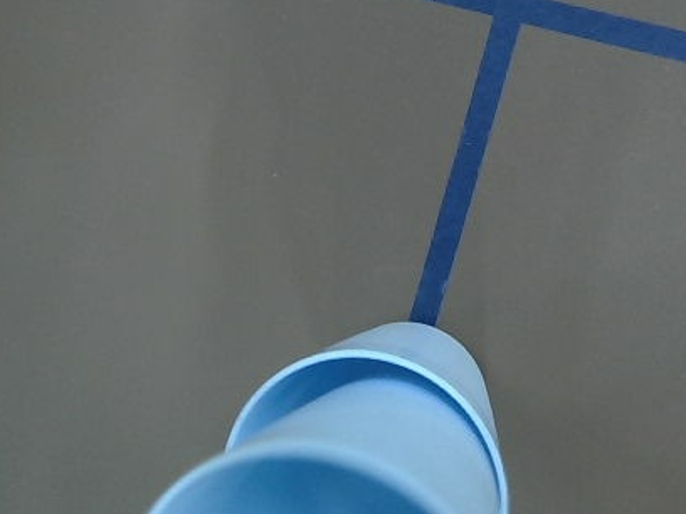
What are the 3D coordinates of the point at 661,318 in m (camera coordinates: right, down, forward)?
(0.110, 0.022, 0.263)

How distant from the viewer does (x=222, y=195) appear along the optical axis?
0.980 ft

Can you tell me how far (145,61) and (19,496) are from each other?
186 mm

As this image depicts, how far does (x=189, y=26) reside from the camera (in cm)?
29.3

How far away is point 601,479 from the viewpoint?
27.6cm

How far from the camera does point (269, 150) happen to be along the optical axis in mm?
292

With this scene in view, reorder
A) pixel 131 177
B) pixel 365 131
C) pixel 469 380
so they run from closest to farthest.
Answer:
1. pixel 469 380
2. pixel 365 131
3. pixel 131 177

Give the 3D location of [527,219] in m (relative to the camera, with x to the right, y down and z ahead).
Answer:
(0.065, -0.013, 0.271)

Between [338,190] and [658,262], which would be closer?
[658,262]

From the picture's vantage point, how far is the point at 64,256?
0.319 meters

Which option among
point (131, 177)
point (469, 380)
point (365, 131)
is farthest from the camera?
point (131, 177)

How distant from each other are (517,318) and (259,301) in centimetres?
9.7

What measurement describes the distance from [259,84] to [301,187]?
0.136ft

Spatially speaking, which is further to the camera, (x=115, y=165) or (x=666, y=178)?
(x=115, y=165)

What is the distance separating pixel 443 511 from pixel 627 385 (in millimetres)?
119

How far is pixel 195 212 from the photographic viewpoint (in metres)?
0.302

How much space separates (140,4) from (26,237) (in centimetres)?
10.4

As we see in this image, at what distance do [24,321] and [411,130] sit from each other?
17.6 cm

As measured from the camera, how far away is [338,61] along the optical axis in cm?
28.1

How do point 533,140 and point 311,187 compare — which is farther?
point 311,187

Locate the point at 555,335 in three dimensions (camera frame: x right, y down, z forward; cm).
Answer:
(7.6, 2.8, 27.3)

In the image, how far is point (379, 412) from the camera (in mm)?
202

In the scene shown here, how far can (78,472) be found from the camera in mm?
330
